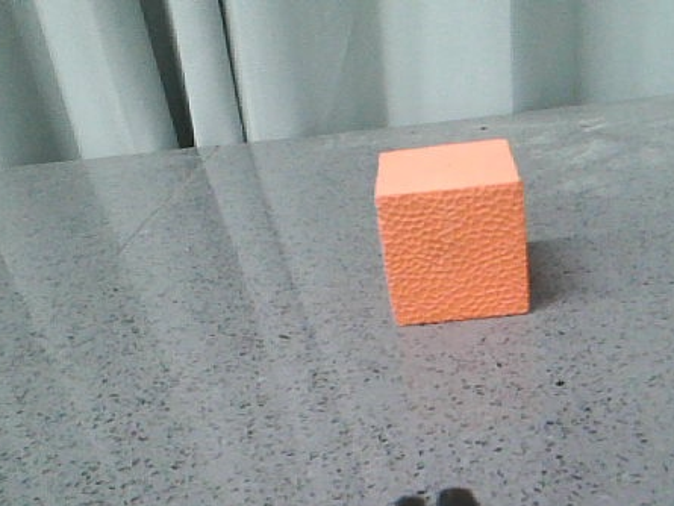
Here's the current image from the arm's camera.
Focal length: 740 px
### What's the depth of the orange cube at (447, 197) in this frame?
approx. 29.4 cm

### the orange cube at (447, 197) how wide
approx. 5.8 cm

